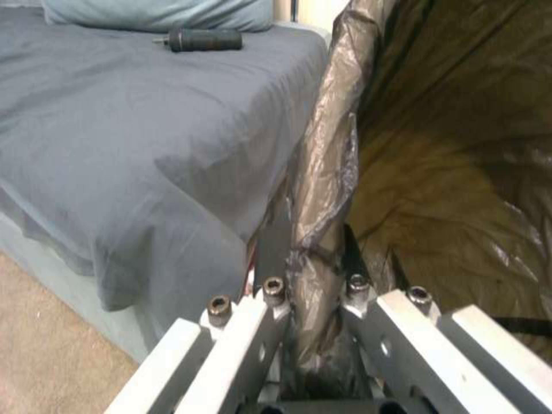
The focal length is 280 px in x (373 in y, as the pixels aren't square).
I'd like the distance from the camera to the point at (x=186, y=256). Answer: ~33.2 cm.
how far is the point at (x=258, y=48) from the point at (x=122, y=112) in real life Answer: ~36.8 cm.
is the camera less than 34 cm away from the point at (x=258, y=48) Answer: No.
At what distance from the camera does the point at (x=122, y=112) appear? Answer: ~40.6 cm.
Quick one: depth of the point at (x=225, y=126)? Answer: ~42.5 cm.
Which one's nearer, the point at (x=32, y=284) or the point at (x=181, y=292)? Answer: The point at (x=181, y=292).
